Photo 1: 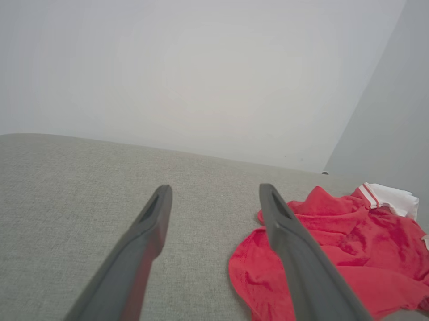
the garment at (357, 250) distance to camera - 10.4 inches
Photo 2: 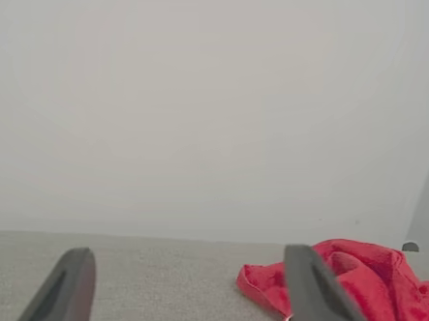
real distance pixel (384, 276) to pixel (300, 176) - 15.5 inches
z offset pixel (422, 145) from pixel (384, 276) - 16.5 inches
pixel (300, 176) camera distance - 28.6 inches
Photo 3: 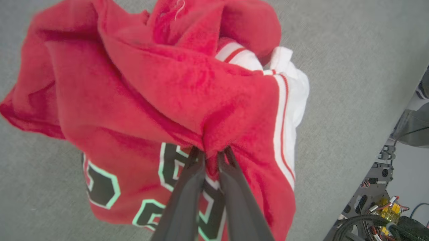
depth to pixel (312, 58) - 8.1 inches
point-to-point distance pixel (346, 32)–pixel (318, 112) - 5.1 inches
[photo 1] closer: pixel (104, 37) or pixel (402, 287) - pixel (402, 287)
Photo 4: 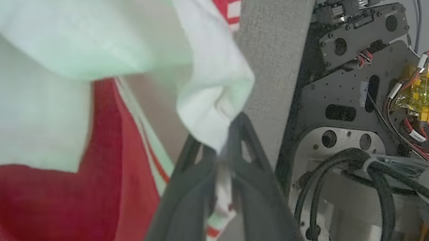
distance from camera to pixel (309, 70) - 17.1 inches
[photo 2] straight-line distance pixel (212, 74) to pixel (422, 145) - 14.1 inches
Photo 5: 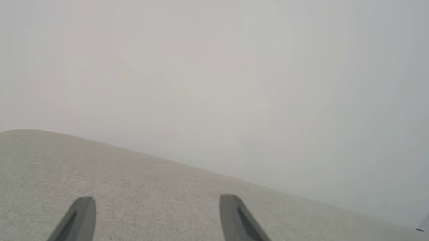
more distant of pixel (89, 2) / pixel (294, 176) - pixel (294, 176)
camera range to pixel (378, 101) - 27.0 inches
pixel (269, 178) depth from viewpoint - 29.1 inches
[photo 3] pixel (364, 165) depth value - 8.9 inches
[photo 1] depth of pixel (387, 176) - 33.6 inches
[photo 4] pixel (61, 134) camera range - 5.4 inches
